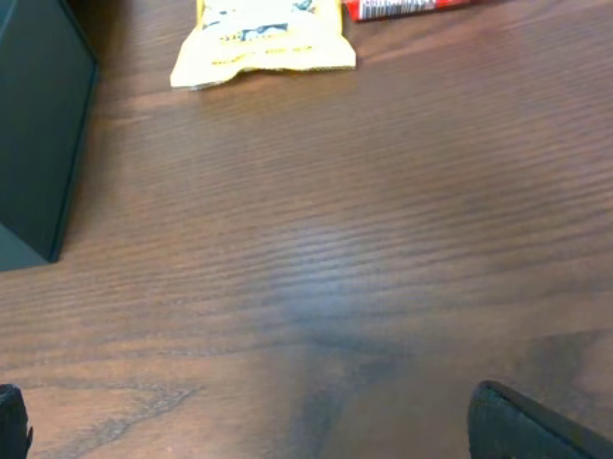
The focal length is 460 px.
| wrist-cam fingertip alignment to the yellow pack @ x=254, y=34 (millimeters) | 7 right, 76 up |
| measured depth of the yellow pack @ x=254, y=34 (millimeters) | 276 |
